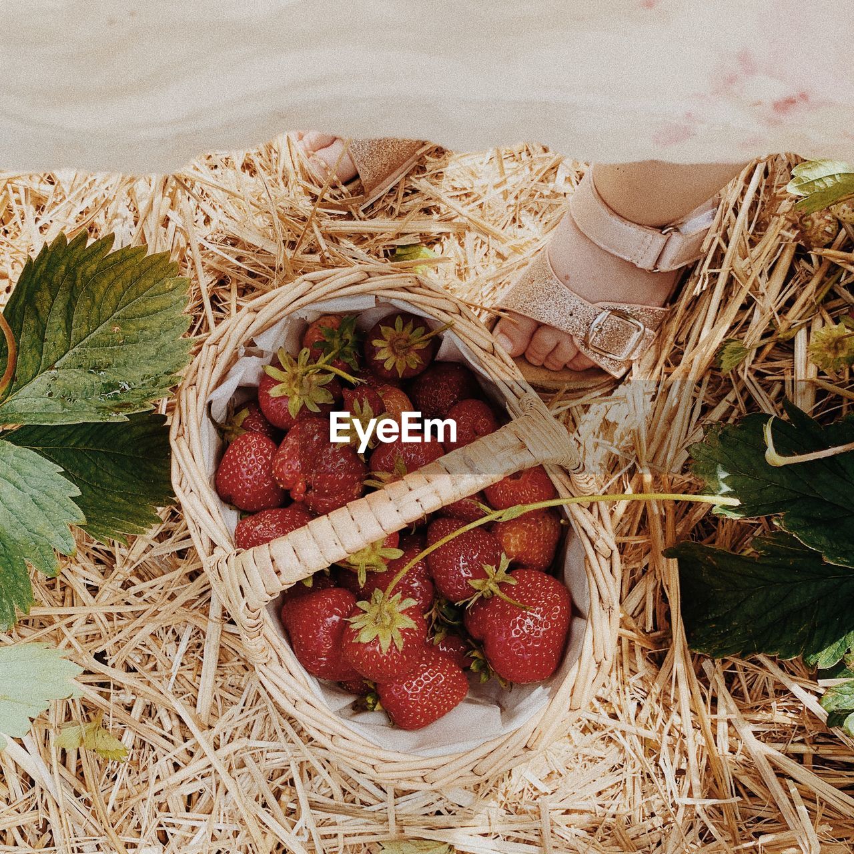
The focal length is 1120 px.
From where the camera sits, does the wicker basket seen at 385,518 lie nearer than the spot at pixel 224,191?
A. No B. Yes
B
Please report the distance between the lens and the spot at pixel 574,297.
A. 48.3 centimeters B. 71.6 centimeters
A
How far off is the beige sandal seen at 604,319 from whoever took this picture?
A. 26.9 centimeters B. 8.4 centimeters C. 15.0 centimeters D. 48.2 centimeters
D
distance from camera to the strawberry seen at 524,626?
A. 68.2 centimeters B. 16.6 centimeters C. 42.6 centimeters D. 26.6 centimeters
C
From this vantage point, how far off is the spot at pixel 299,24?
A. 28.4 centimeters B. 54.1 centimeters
A
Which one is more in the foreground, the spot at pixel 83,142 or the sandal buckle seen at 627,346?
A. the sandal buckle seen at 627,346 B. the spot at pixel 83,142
B
